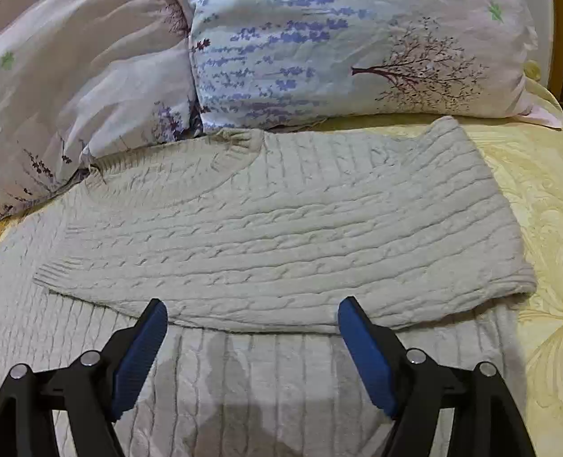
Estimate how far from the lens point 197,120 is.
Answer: around 28.0 cm
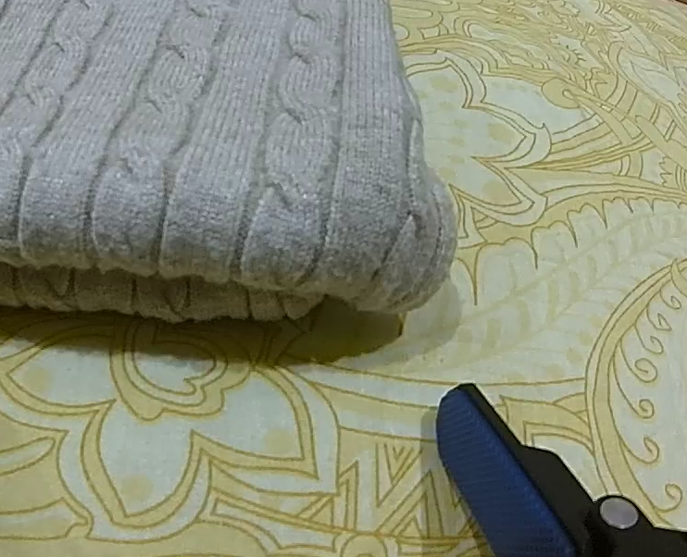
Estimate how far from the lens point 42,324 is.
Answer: around 11.7 cm
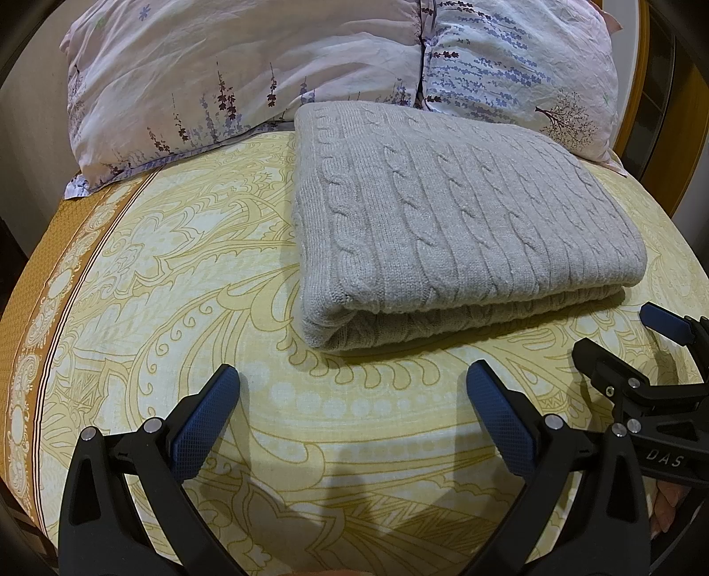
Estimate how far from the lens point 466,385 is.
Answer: around 10.8 cm
